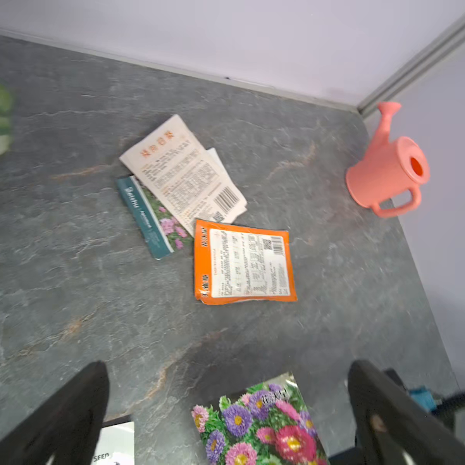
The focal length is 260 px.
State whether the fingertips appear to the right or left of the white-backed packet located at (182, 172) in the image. Right
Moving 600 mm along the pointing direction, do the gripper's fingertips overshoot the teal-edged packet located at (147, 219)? Yep
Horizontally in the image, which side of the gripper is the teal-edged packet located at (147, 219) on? Left
